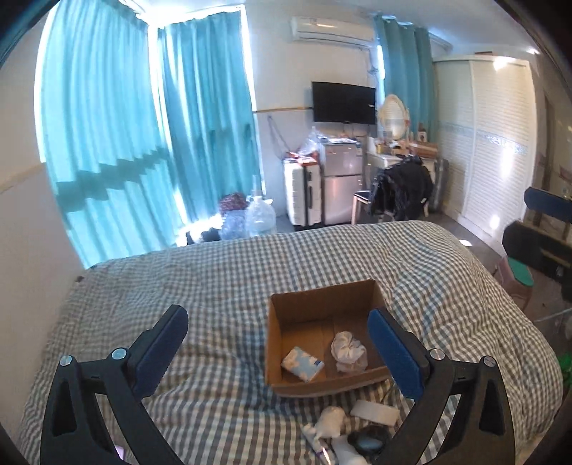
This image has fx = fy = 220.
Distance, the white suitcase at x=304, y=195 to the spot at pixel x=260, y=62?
Roughly 1444 millimetres.
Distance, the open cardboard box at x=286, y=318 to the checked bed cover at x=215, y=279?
Roughly 255 millimetres.
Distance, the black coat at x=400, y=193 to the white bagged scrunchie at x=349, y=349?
Roughly 1231 millimetres.
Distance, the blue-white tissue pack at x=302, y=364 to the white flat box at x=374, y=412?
Roughly 174 millimetres.
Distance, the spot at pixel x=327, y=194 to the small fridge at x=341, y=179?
Roughly 205 millimetres.
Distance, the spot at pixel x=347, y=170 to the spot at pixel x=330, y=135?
Roughly 453 millimetres.
